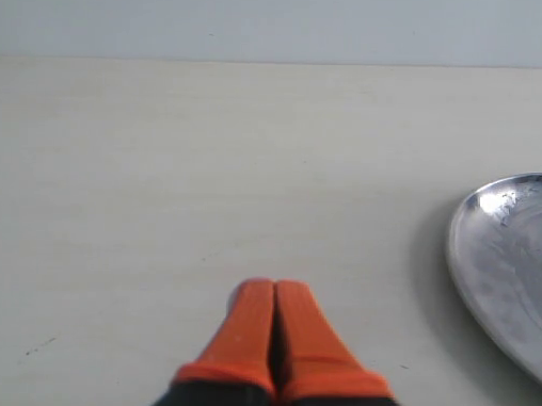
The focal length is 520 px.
Tell me the distance between the point at <320, 147> and the point at <91, 320>. Give it in inches. Return JSON. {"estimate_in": 10.6}
please estimate depth for the point at <122, 290>
Give it in inches. Return JSON. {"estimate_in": 13.7}
How far away from the viewer does the point at <234, 149> sit? Give it in inches. Return JSON. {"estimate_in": 19.5}
how far away is the point at <195, 281> from the camera in this shot
Give it in inches. Return JSON. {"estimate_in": 14.0}
